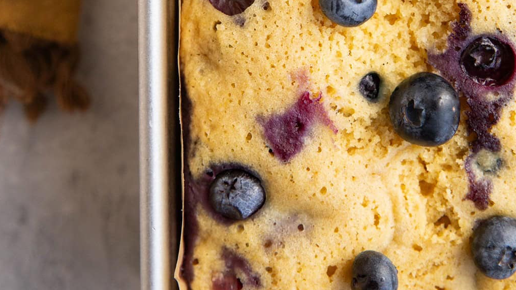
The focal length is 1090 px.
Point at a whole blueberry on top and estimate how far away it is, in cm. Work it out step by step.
Location: (425, 109)
Edges: (411, 76), (441, 143)
Size in the image = sqrt((441 - 411)^2 + (143 - 76)^2) = 73 px
True size: about 1.7 cm
Distance = focal length * true size / size in the image = 1090 * 1.7 / 73 = 25.4 cm
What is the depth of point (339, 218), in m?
0.258
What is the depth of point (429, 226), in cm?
26.1
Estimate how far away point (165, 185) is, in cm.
26.3
